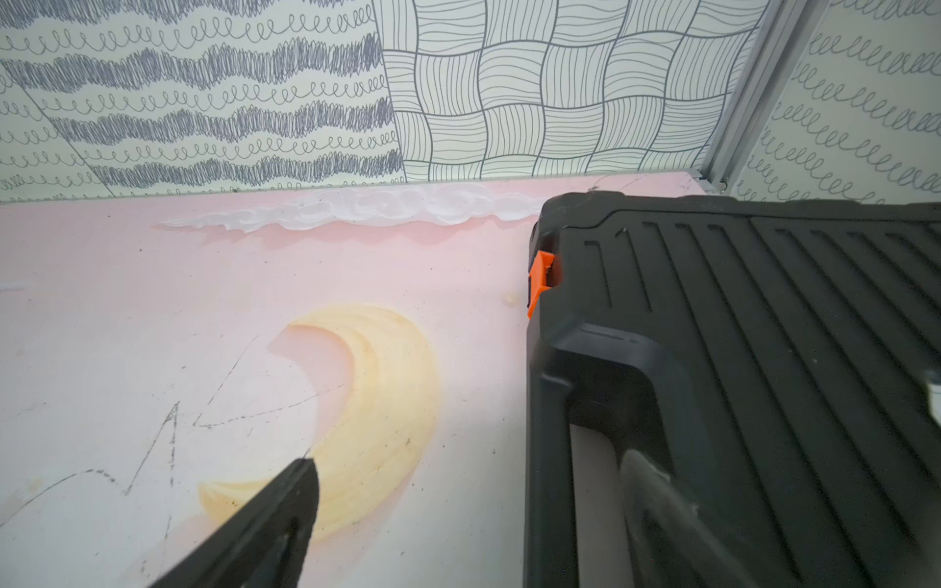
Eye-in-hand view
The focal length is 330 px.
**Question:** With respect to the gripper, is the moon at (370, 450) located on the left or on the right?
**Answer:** left

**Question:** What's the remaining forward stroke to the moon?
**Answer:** approximately 6.8 cm

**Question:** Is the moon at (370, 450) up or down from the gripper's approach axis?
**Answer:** down

